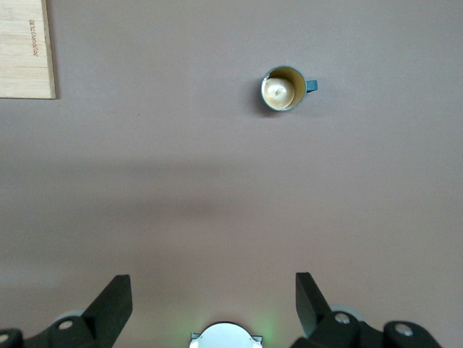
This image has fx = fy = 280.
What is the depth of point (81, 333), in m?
0.10
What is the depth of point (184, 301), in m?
0.71
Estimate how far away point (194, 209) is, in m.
0.66
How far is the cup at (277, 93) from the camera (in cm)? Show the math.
Real span ≈ 9.4 cm
Edge pixels: (265, 104), (300, 73)
Span in pixels = √((300 − 265)² + (104 − 73)²) = 47 px
Depth = focal length × real span ÷ span in pixels = 280 × 9.4 ÷ 47 = 56.0 cm
